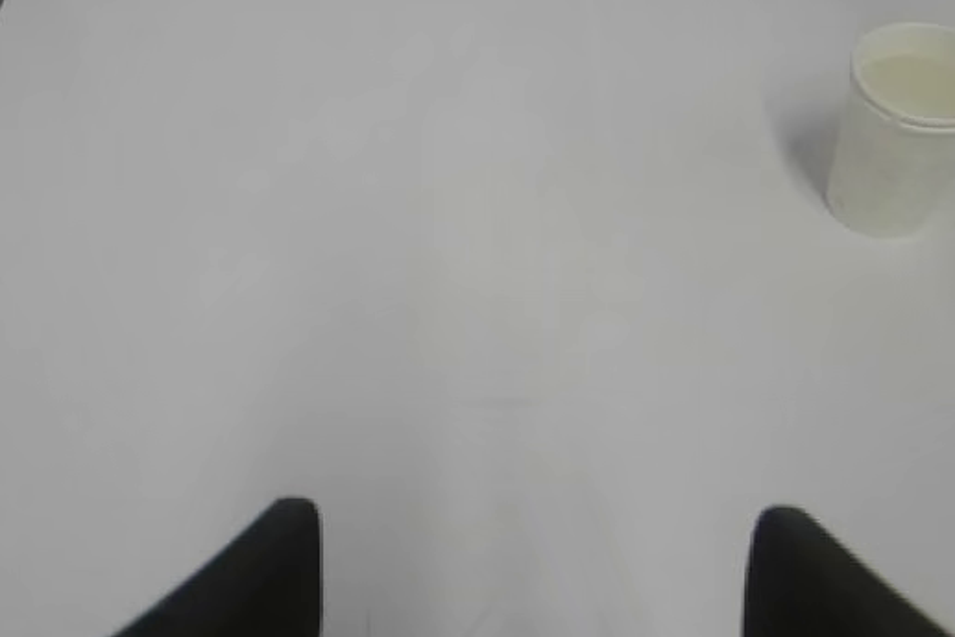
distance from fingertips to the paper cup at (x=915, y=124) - 0.35 meters
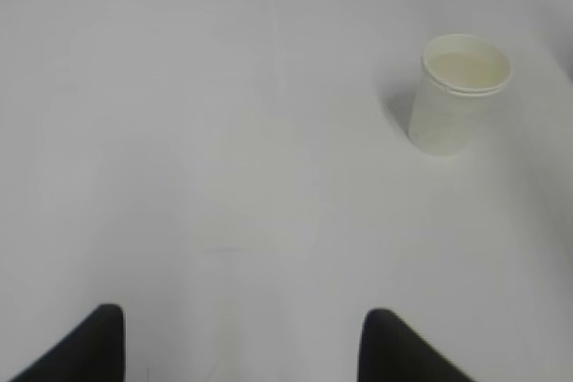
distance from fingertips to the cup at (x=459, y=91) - 0.35 meters
